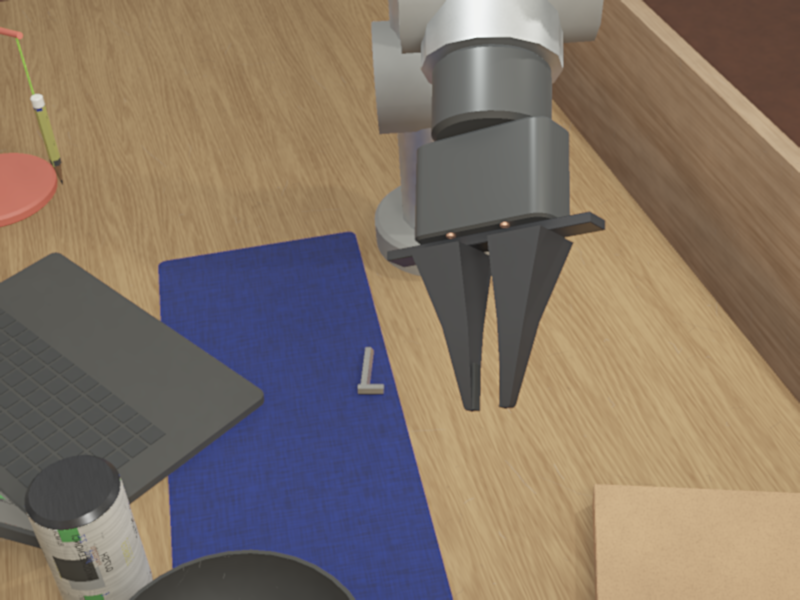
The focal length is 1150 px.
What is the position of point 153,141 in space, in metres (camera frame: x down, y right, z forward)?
(-0.186, -0.290, 1.348)

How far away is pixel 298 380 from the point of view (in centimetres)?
102.9

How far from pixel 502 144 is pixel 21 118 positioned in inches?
37.98

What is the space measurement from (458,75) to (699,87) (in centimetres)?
57.8

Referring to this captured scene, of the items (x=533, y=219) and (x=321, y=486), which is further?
(x=321, y=486)

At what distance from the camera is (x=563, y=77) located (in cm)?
145.3

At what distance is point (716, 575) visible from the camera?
822 mm

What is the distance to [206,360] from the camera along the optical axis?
1.04 meters

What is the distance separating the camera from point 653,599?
81.0 centimetres

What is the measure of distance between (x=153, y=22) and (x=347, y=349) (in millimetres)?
735

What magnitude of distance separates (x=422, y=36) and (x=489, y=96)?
2.54 inches

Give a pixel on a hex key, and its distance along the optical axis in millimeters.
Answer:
[366,375], 1017 millimeters

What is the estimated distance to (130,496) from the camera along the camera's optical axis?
925 mm

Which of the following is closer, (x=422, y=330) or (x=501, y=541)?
(x=501, y=541)

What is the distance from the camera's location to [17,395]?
3.337 ft

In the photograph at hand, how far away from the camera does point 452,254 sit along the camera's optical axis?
0.61 meters

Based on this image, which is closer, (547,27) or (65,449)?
(547,27)

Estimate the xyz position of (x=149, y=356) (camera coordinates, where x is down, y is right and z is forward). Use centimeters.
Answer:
(5.1, -22.8, 104.6)
